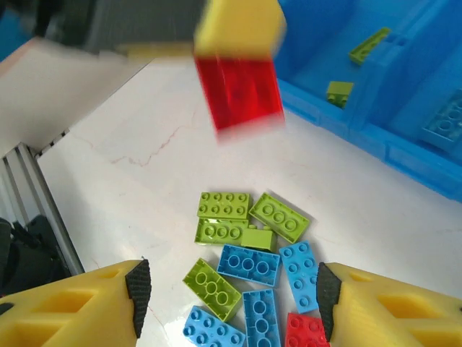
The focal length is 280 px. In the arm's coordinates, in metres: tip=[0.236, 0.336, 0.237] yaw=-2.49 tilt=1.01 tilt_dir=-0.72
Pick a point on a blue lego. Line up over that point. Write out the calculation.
Blue lego: pixel (447, 119)
Where the gripper would land: (298, 312)
Offset right in the image ≈ 0.177 m
Offset up in the image ≈ 0.182 m
Image right, in the arm's axes = (cos(yaw), sin(yaw)) = (cos(-2.49), sin(-2.49)) = (-0.795, -0.606)
Image up, in the arm's axes = (-sin(yaw), cos(yaw)) = (0.606, -0.795)
Move = offset right × image right + offset up × image up = 0.177 × (-0.795, -0.606) + 0.182 × (0.606, -0.795) = (-0.030, -0.252) m
Target = tip + move = (0.236, 0.336) + (-0.030, -0.252) = (0.206, 0.084) m
Length of the move = √((-0.030)² + (-0.252)²) = 0.254 m
Lined up before moving (within 0.02 m)? 0.254 ≥ 0.02, so no
